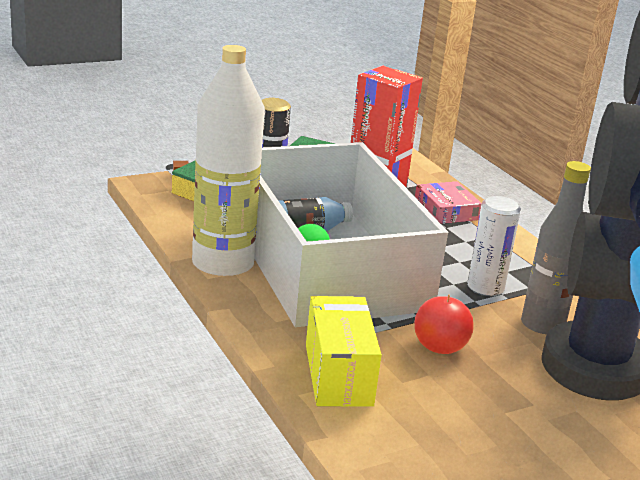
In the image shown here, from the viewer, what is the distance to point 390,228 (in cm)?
147.7

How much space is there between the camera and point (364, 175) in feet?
5.091

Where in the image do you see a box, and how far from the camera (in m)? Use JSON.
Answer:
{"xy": [448, 202], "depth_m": 1.617}

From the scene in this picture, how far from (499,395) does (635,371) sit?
0.168 metres

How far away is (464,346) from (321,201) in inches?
13.46

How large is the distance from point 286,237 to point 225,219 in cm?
10.5

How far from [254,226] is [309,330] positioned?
0.727 ft

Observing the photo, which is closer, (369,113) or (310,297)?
(310,297)

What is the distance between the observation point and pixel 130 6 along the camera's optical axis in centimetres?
485.6

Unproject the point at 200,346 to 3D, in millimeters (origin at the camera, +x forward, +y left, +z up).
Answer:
(2404, 281, -251)

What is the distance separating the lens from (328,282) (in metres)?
1.297

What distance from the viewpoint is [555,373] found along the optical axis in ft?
4.110

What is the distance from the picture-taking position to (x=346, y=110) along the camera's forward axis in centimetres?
388.1

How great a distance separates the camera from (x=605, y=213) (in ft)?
2.955

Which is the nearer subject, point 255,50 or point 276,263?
point 276,263

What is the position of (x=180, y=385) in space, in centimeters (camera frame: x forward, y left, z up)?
(226.3, 30.9, -32.2)

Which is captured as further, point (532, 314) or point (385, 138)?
point (385, 138)

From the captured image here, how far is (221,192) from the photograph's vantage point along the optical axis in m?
1.354
